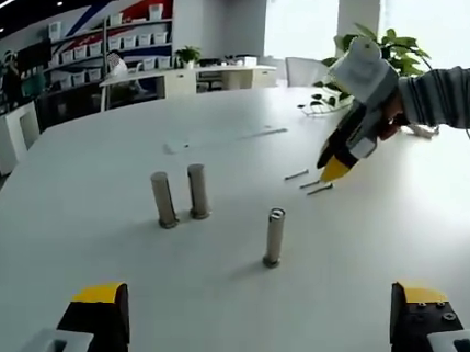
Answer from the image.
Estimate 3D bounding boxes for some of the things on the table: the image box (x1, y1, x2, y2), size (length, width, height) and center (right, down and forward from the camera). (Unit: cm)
metal cylinder: [263, 208, 285, 268], [1.4, 1.0, 6.3], [3.5, 5.9, 20.3] cm

